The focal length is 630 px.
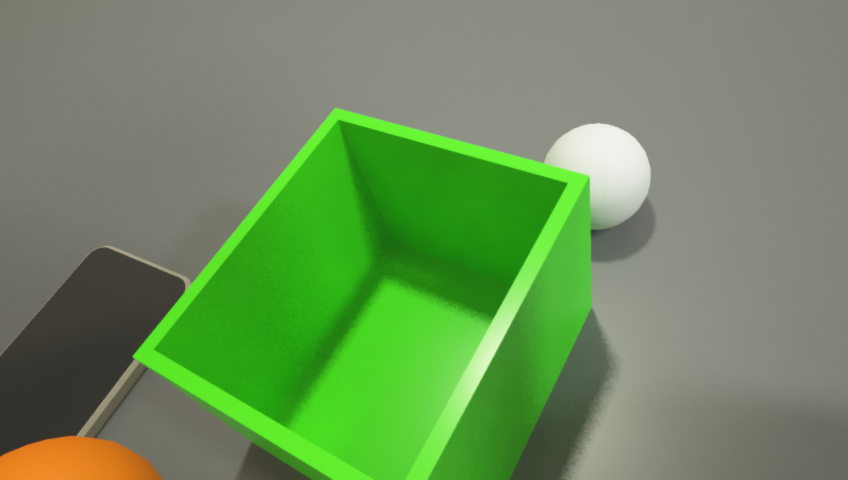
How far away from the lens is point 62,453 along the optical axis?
19.4 cm

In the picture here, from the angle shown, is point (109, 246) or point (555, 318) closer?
point (555, 318)

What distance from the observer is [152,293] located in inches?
11.44

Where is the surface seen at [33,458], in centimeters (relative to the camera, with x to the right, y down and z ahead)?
(-11.9, 6.6, 19.0)

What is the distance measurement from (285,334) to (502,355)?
0.334ft

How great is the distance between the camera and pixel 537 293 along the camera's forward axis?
6.88 inches

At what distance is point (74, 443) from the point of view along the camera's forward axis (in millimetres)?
200

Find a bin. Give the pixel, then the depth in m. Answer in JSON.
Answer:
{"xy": [388, 307], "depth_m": 0.264}

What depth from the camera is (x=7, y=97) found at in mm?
435

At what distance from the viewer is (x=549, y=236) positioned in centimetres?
17.5

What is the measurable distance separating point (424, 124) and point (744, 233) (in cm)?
16.0

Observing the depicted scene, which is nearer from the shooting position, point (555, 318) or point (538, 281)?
point (538, 281)

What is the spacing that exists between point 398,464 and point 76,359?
0.157 meters

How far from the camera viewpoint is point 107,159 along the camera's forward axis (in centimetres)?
37.0

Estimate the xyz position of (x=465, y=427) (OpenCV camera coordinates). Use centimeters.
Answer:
(1.0, 4.7, 15.6)

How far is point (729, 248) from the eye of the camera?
24.8cm

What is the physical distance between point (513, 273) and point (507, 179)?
0.060 m

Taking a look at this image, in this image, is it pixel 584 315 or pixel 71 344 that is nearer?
pixel 584 315
